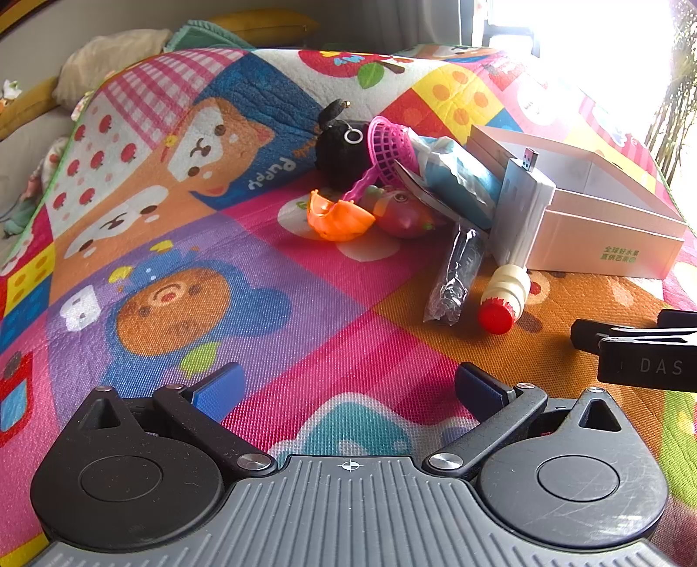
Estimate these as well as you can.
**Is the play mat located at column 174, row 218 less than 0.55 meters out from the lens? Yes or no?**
Yes.

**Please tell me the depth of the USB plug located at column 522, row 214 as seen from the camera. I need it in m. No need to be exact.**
Around 0.20 meters.

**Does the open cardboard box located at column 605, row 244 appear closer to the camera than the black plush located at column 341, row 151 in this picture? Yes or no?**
Yes.

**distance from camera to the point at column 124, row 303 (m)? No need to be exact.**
Around 0.19 meters.

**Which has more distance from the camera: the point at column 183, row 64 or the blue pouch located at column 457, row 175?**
The point at column 183, row 64.

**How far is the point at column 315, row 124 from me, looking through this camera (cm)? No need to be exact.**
Around 36 centimeters.

